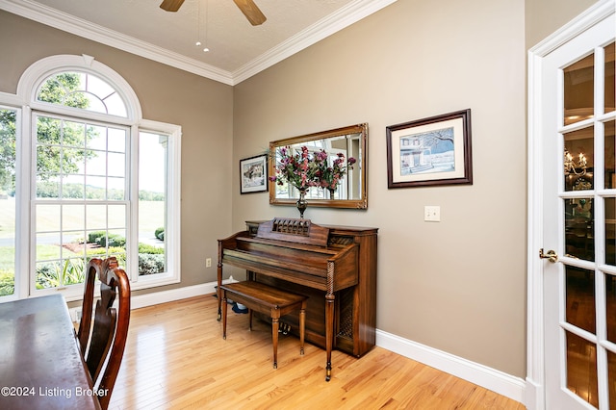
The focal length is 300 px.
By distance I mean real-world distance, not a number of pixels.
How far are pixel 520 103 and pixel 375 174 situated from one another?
111 cm

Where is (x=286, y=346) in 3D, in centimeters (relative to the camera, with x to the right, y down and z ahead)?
(-19, 122, 257)

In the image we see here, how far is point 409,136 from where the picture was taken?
2.37 metres

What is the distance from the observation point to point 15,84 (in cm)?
276

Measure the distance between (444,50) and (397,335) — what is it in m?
2.23

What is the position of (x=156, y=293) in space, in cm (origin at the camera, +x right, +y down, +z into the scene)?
(-183, 106, 362)

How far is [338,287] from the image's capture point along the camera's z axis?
7.06 ft

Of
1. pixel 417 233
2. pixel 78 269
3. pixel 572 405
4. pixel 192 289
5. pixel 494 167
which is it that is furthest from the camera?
pixel 192 289

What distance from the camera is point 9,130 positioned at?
2.80 metres

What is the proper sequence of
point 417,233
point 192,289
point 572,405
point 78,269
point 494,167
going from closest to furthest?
point 572,405
point 494,167
point 417,233
point 78,269
point 192,289

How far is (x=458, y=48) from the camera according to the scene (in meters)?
2.13

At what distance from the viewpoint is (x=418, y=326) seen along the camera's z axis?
2.32 meters

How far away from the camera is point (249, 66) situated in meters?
3.93

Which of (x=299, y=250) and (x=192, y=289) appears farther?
(x=192, y=289)

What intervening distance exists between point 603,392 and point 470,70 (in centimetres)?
192

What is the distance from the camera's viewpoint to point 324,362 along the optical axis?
231cm

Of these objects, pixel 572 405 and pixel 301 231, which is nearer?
pixel 572 405

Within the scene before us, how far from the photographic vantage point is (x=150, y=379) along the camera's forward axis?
6.78 feet

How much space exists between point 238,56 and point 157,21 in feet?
3.13

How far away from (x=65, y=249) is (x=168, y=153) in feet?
4.98

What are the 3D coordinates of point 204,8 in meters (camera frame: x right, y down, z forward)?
(-0.95, -1.81, 2.76)

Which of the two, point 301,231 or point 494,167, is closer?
point 494,167

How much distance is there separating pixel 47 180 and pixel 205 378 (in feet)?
8.35
